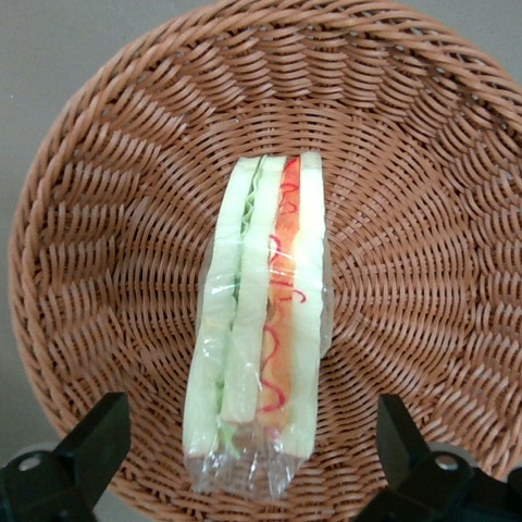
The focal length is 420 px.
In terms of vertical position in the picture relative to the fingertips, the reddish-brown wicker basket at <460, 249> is further up.
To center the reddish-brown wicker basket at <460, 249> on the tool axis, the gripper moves 4.5in to the right and 1.9in up.
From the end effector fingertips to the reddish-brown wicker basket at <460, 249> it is 6.1in.
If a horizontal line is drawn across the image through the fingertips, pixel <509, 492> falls below it.
